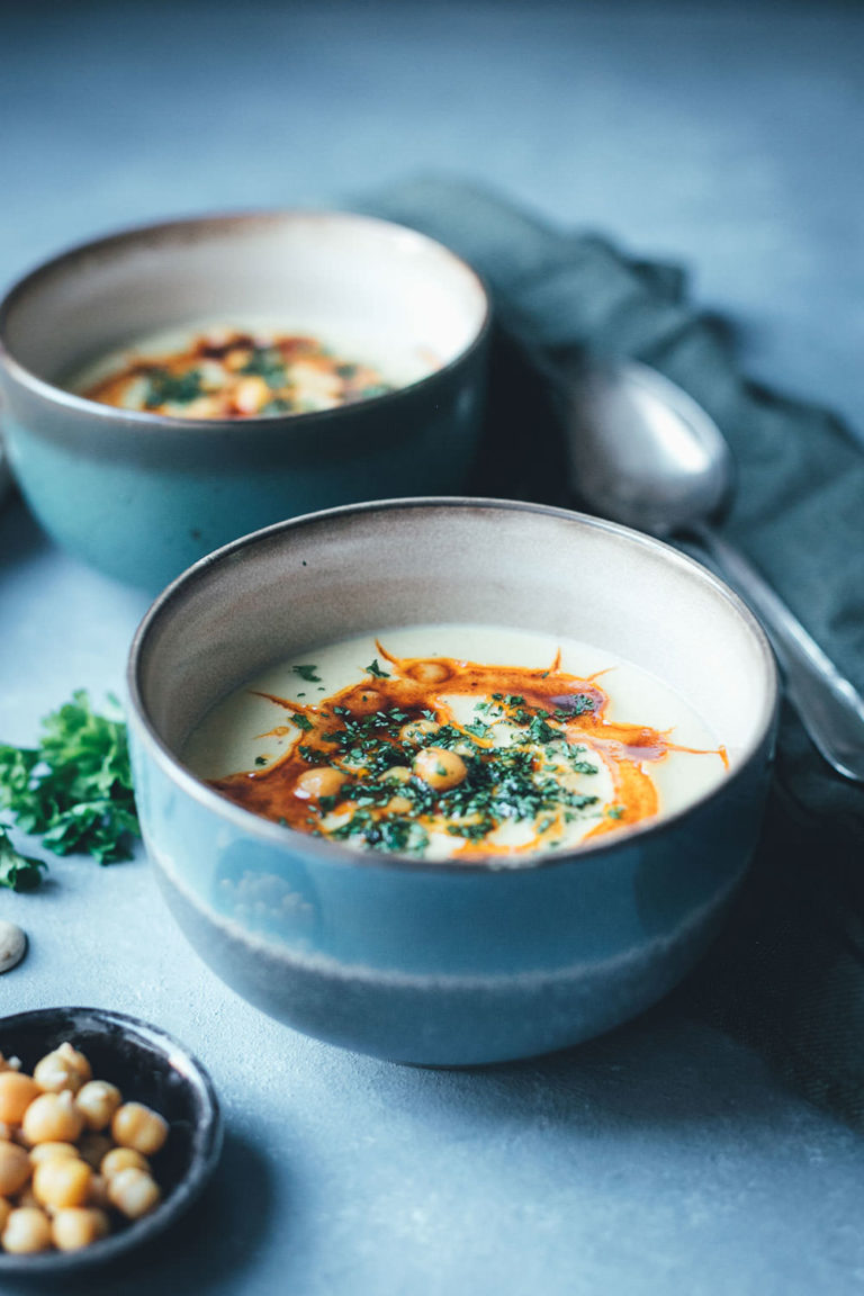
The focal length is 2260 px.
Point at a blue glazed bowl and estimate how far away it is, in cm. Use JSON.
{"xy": [450, 914], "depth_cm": 42.6}
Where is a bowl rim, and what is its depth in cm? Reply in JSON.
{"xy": [411, 863], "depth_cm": 41.9}
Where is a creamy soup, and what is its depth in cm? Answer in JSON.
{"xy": [456, 743], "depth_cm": 50.1}
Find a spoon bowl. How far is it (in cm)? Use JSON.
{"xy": [648, 451], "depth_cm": 68.9}
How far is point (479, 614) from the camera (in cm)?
54.6
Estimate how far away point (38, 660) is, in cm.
60.9
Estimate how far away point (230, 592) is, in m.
0.512
